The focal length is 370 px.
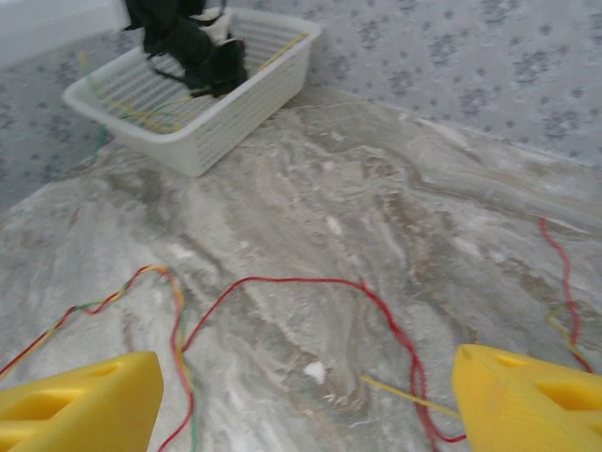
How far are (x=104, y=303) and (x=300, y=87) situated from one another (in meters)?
0.46

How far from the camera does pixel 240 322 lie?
389 millimetres

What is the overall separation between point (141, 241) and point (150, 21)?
26.3cm

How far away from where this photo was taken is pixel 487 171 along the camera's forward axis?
1.597 feet

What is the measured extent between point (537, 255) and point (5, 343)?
0.60 meters

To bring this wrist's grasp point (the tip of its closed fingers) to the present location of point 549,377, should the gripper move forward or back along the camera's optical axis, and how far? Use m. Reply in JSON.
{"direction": "back", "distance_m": 0.021}

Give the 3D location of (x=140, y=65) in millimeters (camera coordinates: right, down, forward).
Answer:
(-277, -275, 624)

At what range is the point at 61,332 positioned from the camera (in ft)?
1.33

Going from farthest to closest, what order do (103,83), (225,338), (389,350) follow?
(103,83) → (225,338) → (389,350)

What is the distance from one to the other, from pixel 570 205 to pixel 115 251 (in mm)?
567

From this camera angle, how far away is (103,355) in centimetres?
38.3

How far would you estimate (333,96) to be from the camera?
0.64 metres

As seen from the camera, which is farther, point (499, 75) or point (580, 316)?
point (499, 75)

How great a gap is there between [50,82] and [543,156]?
0.75m

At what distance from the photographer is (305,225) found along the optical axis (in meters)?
0.46

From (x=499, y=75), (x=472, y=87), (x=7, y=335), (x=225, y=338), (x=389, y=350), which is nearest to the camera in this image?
(x=389, y=350)

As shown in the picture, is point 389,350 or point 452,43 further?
point 452,43

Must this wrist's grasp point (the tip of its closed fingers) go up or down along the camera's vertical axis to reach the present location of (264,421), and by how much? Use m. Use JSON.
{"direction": "down", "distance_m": 0.138}

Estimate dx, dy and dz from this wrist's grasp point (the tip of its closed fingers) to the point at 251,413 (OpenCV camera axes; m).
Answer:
(-0.047, 0.134, 0.237)

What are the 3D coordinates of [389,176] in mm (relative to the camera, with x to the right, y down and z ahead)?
(120, -68, 502)

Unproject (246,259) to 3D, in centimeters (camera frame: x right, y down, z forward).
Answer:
(-6.6, 3.9, 44.0)

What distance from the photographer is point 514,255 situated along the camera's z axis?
40.2cm

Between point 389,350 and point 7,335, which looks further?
point 7,335

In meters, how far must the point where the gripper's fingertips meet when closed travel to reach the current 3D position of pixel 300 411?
0.27

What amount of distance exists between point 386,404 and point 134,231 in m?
0.38

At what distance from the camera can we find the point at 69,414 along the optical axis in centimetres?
6.3

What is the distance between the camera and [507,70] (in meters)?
0.47
